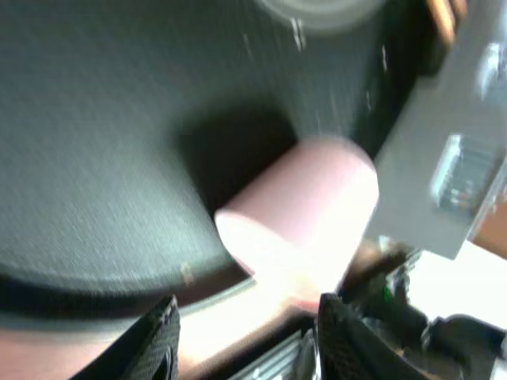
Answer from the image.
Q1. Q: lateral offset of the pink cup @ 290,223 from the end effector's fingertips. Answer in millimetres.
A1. 21 mm to the right

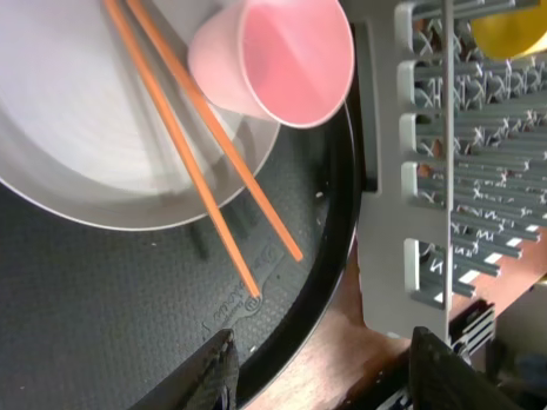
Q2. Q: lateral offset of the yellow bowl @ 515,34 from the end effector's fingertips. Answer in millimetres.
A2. 183 mm to the right

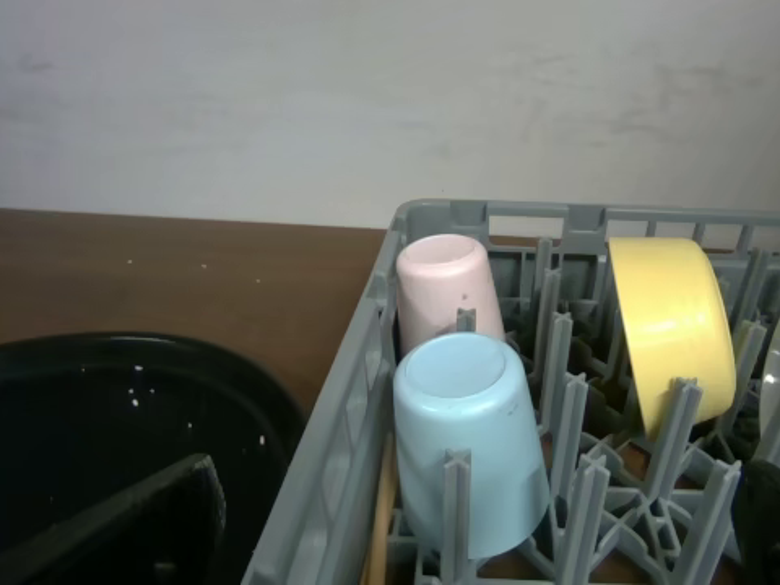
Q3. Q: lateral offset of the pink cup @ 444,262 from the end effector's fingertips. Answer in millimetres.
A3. 16 mm to the left

